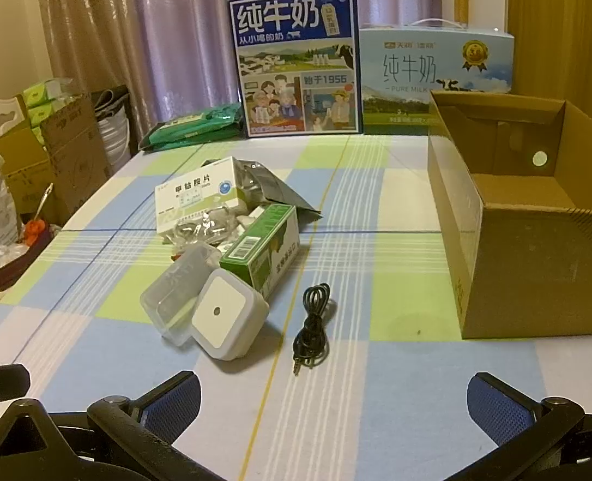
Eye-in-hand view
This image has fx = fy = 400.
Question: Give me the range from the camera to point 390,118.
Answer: The camera is 70.8 centimetres from point 390,118.

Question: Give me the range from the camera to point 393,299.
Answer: The camera is 37.5 centimetres from point 393,299.

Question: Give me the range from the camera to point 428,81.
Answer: The camera is 65.3 centimetres from point 428,81.

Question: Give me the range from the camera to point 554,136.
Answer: The camera is 50.3 centimetres from point 554,136.

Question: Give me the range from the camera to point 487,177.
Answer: The camera is 55.7 centimetres from point 487,177.

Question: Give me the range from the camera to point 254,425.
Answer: The camera is 27.7 centimetres from point 254,425.

